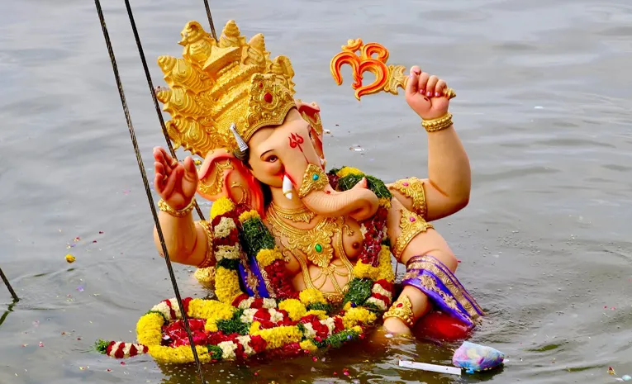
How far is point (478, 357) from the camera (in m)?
8.070
